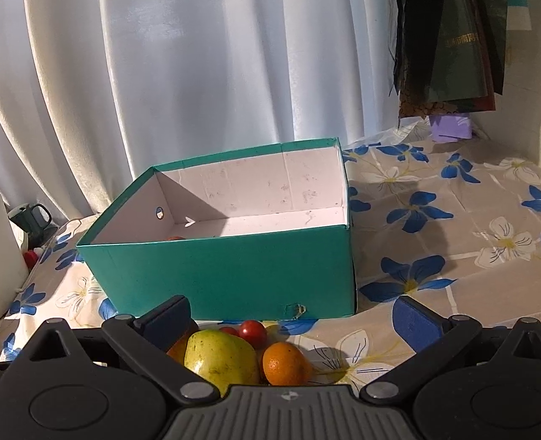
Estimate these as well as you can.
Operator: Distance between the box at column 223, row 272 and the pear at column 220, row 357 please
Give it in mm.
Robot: 78 mm.
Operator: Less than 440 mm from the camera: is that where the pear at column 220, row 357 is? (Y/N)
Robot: Y.
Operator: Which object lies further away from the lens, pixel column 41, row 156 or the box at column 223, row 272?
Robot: Pixel column 41, row 156.
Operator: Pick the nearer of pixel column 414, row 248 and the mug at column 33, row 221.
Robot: Pixel column 414, row 248.
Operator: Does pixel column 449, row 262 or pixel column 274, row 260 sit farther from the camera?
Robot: Pixel column 449, row 262.
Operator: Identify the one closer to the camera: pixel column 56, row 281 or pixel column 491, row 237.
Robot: Pixel column 491, row 237.
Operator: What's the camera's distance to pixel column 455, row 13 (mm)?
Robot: 288 mm.
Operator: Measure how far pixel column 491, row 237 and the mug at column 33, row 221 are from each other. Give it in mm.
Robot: 868 mm.
